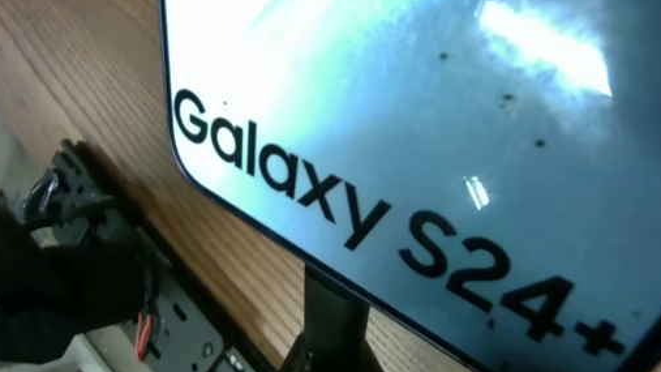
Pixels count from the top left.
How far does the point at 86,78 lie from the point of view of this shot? 41.2 centimeters.
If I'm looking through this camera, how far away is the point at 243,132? 6.2 centimeters.
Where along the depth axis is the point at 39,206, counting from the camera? 38.8 centimeters.
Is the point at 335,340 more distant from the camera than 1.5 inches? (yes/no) Yes.
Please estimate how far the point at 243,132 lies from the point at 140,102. 35.9 centimeters.
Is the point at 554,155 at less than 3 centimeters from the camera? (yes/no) No.
